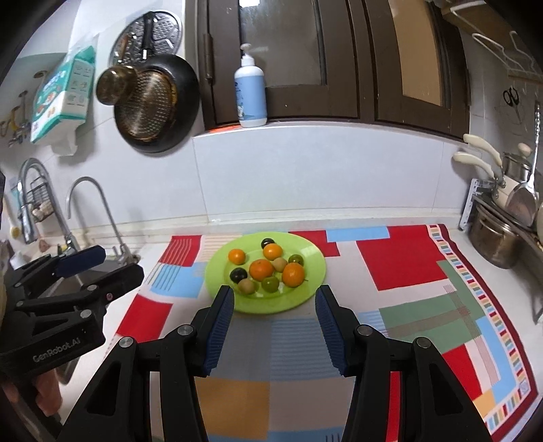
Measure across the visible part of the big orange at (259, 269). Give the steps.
Actual span: about 4.0 cm
Edges: (250, 275), (271, 263)
Span in pixels = sqrt((271 - 250)^2 + (275 - 263)^2) = 24 px
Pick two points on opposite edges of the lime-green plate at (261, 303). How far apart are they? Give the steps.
Actual span: about 21.5 cm
Edges: (205, 272), (325, 272)
Span in pixels = 325 - 205 = 120 px
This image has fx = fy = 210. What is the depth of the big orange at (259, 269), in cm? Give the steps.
Distance from the camera = focal length * actual span / span in pixels = 210 * 4.0 / 24 = 35.0 cm
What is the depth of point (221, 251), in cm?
42.0
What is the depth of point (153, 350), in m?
0.062
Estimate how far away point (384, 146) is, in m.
0.376
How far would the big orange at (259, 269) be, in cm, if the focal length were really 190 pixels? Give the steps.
Distance from the camera = focal length * actual span / span in pixels = 190 * 4.0 / 24 = 31.7 cm
